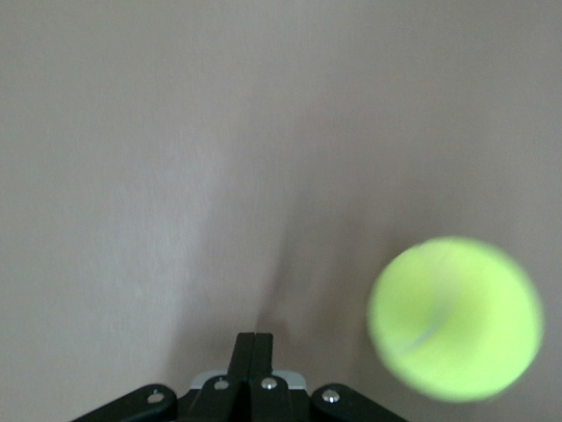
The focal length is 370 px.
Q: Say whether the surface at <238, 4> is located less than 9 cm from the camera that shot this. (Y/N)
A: N.
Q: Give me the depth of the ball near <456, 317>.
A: Approximately 15.4 cm.
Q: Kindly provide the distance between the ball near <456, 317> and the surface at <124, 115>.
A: Approximately 17.4 cm.
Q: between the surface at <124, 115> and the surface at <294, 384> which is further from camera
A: The surface at <124, 115>.
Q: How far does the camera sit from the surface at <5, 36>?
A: Approximately 17.5 cm.
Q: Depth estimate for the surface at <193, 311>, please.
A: Approximately 16.8 cm.
